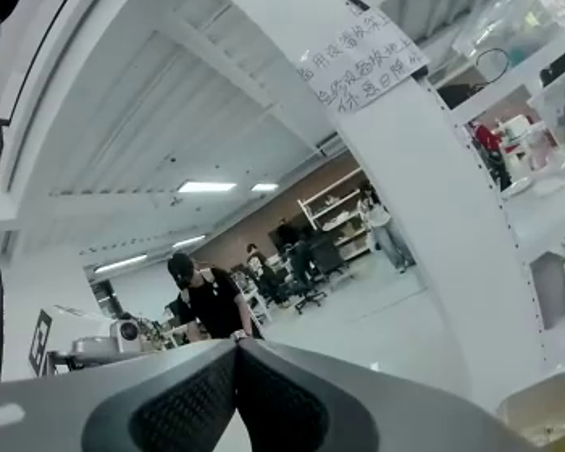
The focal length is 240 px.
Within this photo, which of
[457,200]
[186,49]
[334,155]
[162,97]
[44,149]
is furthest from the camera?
[334,155]

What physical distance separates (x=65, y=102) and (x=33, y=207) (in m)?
1.269

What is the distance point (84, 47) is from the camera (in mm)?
871

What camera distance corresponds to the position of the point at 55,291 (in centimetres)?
239.9

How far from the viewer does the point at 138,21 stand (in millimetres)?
917

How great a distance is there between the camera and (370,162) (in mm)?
587

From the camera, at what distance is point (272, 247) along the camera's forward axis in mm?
4895

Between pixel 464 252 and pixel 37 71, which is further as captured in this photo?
pixel 37 71

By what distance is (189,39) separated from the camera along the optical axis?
1340 millimetres

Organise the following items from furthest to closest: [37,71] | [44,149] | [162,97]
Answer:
[162,97] > [44,149] > [37,71]

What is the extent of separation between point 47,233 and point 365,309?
173.83 inches

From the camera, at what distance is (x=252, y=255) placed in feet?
15.398

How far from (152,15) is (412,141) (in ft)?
4.590

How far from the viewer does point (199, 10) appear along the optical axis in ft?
4.264

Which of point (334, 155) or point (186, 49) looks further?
point (334, 155)

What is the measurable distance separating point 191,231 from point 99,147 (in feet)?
10.198

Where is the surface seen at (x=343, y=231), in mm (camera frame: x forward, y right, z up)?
(4850, 1201, -111)

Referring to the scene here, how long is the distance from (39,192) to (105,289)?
2.760 m

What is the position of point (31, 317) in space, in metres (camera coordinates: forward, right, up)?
(1.984, -3.092, -1.177)

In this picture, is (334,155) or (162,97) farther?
(334,155)

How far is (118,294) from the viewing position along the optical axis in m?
3.712

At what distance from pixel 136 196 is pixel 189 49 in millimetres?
2165

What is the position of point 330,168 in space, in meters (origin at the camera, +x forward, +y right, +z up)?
(4.584, 0.911, 1.076)
